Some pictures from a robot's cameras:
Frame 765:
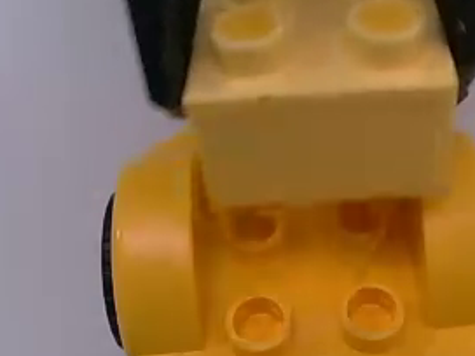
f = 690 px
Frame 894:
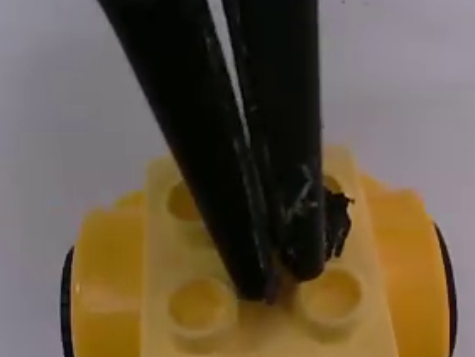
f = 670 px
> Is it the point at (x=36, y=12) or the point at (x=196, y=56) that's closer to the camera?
point at (x=196, y=56)
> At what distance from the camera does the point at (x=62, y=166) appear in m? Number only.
0.156
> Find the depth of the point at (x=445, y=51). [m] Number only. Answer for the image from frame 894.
0.175
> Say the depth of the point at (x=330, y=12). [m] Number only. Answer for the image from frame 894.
0.188
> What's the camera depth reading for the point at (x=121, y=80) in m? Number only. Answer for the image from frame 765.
0.164
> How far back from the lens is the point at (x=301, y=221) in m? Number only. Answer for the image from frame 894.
0.074
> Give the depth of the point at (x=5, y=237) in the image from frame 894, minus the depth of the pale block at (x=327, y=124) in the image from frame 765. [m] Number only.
0.060
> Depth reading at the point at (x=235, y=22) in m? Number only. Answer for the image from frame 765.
0.085
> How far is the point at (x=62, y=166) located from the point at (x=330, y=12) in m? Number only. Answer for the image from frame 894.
0.085
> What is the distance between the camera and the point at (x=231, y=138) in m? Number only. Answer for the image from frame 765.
0.086
